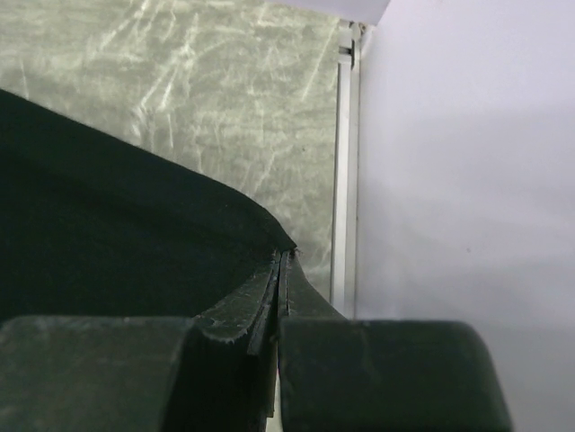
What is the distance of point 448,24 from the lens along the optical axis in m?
0.202

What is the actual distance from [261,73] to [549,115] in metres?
0.207

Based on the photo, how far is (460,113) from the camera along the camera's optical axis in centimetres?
18.5

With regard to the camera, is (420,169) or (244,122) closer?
(420,169)

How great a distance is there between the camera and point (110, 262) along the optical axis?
0.196 m

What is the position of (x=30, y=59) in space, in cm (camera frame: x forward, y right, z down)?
(24.5, -18.5, -10.8)

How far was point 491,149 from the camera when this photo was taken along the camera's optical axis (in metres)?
0.159

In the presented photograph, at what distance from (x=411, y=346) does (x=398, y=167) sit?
0.745ft

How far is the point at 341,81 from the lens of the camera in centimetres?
29.8

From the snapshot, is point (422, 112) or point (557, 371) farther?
point (422, 112)

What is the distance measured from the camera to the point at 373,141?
287mm

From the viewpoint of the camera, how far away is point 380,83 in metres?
0.288

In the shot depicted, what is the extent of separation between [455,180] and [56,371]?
7.40 inches

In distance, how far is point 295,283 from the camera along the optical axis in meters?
0.104

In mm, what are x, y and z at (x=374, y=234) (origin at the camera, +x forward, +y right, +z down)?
(268, 60, 15)

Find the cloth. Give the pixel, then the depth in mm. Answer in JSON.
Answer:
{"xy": [118, 226], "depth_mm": 199}

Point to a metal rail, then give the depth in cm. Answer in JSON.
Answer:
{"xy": [346, 162], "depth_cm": 28.3}

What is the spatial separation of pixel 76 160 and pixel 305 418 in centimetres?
21.5

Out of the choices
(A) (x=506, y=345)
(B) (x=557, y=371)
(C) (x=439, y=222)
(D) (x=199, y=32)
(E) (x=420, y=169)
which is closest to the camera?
(B) (x=557, y=371)
